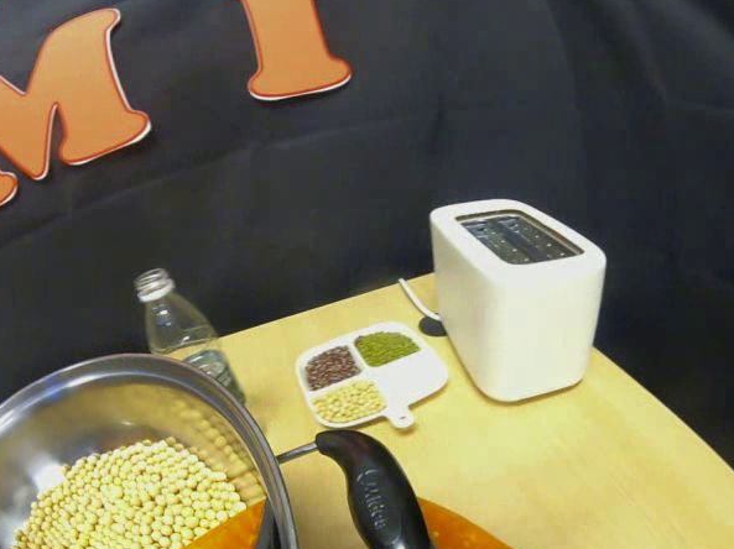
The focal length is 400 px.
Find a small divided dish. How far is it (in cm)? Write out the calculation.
Pixel: (409, 377)
Edge pixels: (307, 405), (440, 358)
Apparent size = √((440 - 307)² + (405 - 358)²) = 141 px
Physical size ≈ 16.1 cm
Depth = focal length × physical size / apparent size = 400 × 16.1 / 141 = 45.7 cm
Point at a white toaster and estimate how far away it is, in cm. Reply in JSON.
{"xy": [519, 270], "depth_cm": 29.2}
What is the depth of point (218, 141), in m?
0.522
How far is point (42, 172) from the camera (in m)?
0.444
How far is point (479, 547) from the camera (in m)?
0.092
